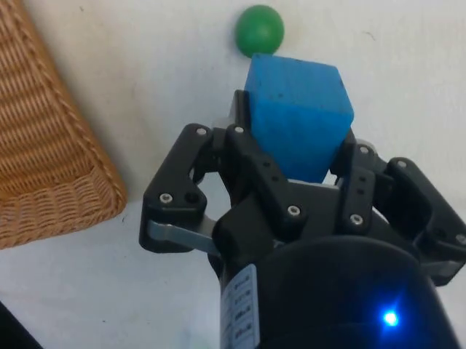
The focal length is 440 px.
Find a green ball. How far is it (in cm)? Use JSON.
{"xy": [259, 30], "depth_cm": 36.2}
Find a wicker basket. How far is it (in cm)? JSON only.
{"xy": [62, 187], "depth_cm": 48.6}
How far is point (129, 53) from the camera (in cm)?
41.5
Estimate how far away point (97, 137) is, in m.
0.469
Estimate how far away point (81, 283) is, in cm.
61.2
